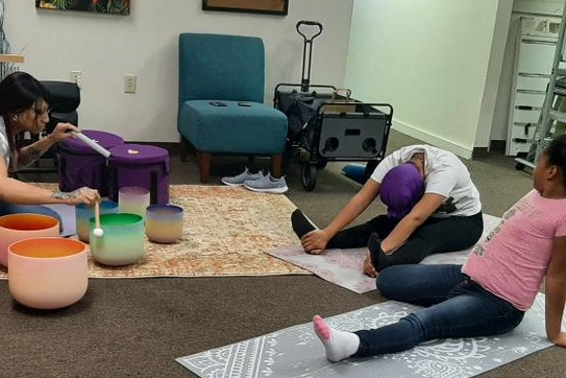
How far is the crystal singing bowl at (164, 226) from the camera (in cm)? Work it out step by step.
Edges: (164, 204), (164, 244)
Real size across the line of sight ≈ 15.9 cm
Apparent size = 244 - 204 = 40 px
Focal length ≈ 750 px
Depth = focal length · real size / apparent size = 750 · 15.9 / 40 = 298.1 cm
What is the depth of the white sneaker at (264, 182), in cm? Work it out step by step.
Edges: (241, 185), (288, 189)
Real size across the line of sight ≈ 25.7 cm
Apparent size = √((288 - 241)² + (189 - 185)²) = 47 px
Depth = focal length · real size / apparent size = 750 · 25.7 / 47 = 410.1 cm
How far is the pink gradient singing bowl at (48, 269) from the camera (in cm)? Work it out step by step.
Edges: (7, 273), (89, 273)
Real size across the line of sight ≈ 24.2 cm
Apparent size = 89 - 7 = 82 px
Depth = focal length · real size / apparent size = 750 · 24.2 / 82 = 221.3 cm
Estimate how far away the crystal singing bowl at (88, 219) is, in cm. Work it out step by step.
Edges: (115, 201), (78, 238)
Real size across the line of sight ≈ 20.0 cm
Apparent size = √((115 - 78)² + (238 - 201)²) = 52 px
Depth = focal length · real size / apparent size = 750 · 20.0 / 52 = 288.5 cm
